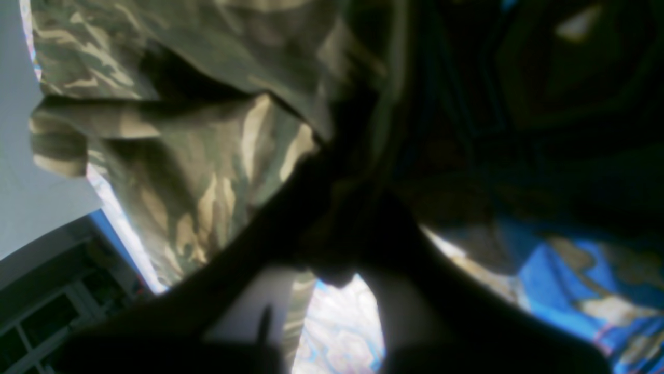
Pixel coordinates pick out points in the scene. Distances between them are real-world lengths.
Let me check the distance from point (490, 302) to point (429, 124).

about 5.7cm

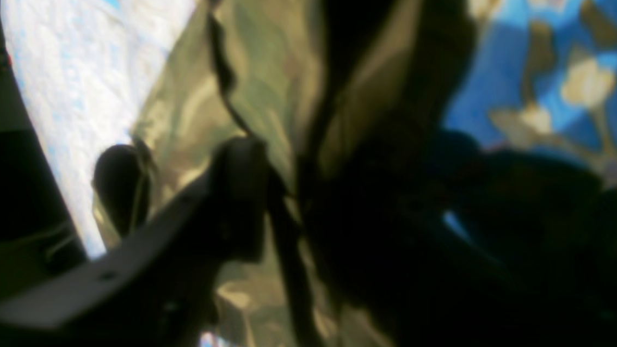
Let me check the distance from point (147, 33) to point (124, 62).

about 6.1cm

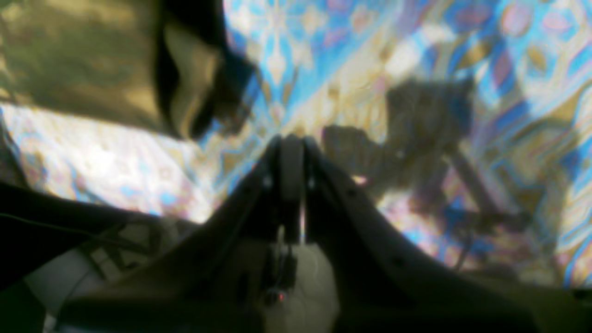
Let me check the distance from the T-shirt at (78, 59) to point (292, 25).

about 13.3cm

